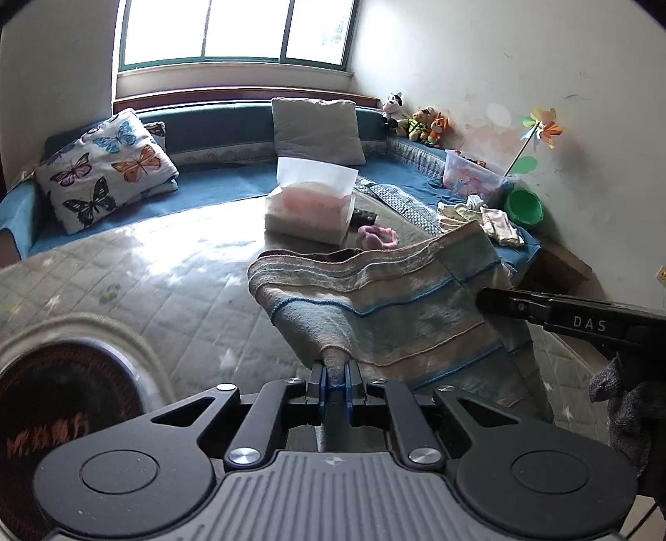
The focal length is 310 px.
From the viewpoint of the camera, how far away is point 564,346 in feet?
1.168

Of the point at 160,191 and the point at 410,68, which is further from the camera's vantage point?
the point at 410,68

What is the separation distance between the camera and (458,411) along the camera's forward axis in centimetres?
7.8

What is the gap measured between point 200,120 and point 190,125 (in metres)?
0.062

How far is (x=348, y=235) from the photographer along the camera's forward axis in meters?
0.483

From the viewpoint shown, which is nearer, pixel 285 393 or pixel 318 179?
pixel 285 393

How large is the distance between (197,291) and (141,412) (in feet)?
0.526

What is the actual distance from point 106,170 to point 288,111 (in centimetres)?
108.2

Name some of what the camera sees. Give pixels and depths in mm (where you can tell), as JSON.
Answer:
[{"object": "striped cloth", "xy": [387, 300]}, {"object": "quilted table", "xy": [167, 283], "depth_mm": 336}]

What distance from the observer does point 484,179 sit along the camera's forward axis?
1539 mm

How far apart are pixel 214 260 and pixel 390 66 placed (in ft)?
8.307

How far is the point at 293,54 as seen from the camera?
83.48 inches

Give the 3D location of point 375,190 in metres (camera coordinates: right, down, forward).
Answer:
(0.211, -0.540, 1.584)

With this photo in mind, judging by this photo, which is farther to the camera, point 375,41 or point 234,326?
point 375,41

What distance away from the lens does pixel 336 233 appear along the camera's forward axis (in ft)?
1.435

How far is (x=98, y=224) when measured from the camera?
0.986 meters

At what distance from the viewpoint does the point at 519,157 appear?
137.4 centimetres

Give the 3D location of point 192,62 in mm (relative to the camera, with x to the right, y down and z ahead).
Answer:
(-1110, -1776, 1705)
